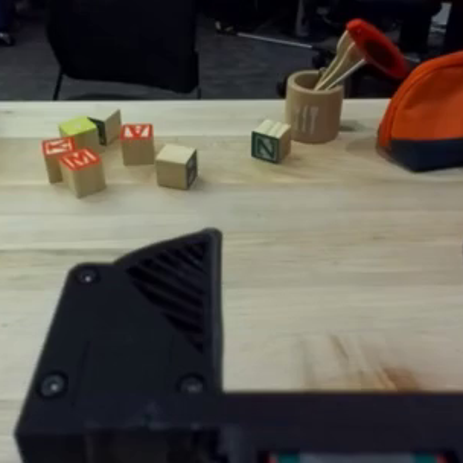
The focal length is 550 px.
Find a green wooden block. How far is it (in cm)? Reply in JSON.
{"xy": [270, 143], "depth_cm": 54.2}
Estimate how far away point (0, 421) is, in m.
0.32
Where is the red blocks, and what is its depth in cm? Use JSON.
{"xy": [69, 156], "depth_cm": 50.7}
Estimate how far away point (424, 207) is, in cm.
49.1
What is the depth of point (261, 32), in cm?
338.3
